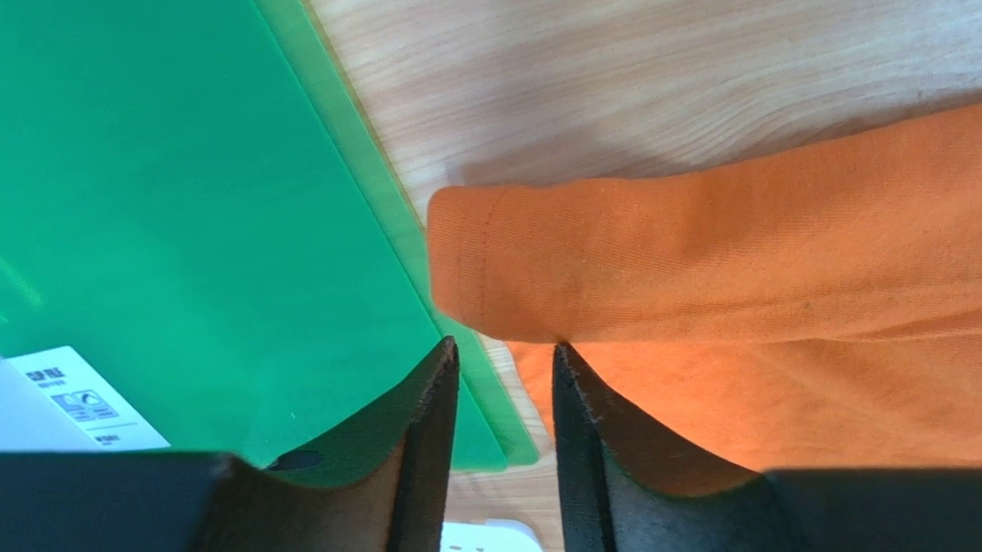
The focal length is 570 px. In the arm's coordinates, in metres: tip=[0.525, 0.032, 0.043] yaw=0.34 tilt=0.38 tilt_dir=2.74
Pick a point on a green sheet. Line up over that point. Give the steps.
Green sheet: at (162, 241)
Where the gripper would land: (506, 343)
Offset right in the picture ~ -0.135 m
Offset up in the picture ~ -0.005 m (measured in the arm's xy plane; from this camera angle, the point appears above the landing spot)
Picture right, in the arm's axes = (cos(yaw), sin(yaw)) = (cos(0.34), sin(0.34)) = (0.943, 0.333)
Picture up, in the arm's axes = (-sin(yaw), cos(yaw)) = (-0.333, 0.943)
Move = offset right * picture right + offset up * picture up = -0.135 * (0.943, 0.333) + (-0.005) * (-0.333, 0.943) = (-0.126, -0.050) m
Target = tip + move = (0.525, 0.032) + (-0.126, -0.050) = (0.399, -0.018) m
Distance to move = sqrt((-0.126)**2 + (-0.050)**2) = 0.136 m
Lined up before the move (within 0.02 m)? 0.136 >= 0.02, so no
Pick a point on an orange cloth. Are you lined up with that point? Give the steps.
Orange cloth: at (804, 293)
Where the gripper would land: (506, 343)
Offset right in the picture ~ 0.068 m
Offset up in the picture ~ 0.024 m
Picture right, in the arm's axes = (cos(yaw), sin(yaw)) = (cos(0.34), sin(0.34)) = (0.943, 0.333)
Picture up, in the arm's axes = (-sin(yaw), cos(yaw)) = (-0.333, 0.943)
Move = offset right * picture right + offset up * picture up = 0.068 * (0.943, 0.333) + 0.024 * (-0.333, 0.943) = (0.056, 0.045) m
Target = tip + move = (0.525, 0.032) + (0.056, 0.045) = (0.581, 0.077) m
Distance to move = sqrt(0.056**2 + 0.045**2) = 0.072 m
Lined up (within 0.02 m)? 0.072 >= 0.02, so no
